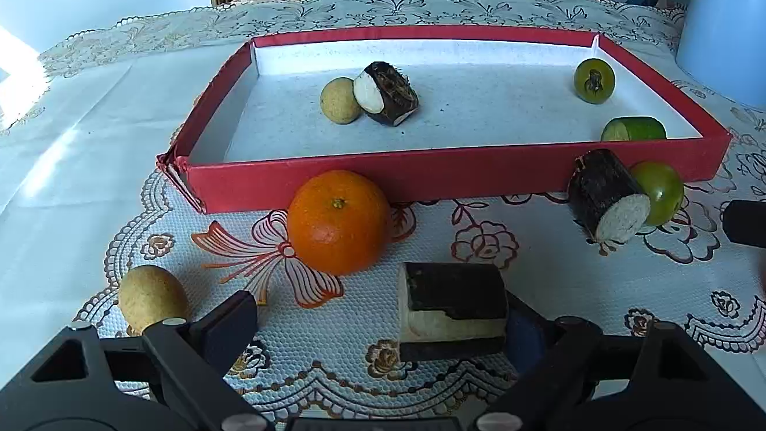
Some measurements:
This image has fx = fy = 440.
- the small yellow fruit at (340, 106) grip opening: 2 cm
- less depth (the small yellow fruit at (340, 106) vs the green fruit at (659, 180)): the green fruit
